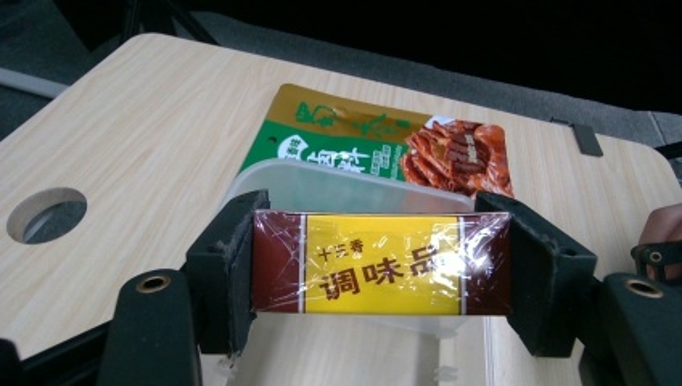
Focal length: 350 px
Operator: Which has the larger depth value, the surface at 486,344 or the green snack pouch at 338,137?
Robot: green snack pouch at 338,137
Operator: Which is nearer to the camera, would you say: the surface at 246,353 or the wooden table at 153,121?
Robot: surface at 246,353
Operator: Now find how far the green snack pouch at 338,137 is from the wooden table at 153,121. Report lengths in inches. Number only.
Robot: 6.8
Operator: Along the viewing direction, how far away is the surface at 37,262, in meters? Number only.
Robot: 0.231
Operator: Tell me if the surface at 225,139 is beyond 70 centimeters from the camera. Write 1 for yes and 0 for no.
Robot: 0
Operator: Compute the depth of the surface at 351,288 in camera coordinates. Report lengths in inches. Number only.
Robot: 3.2
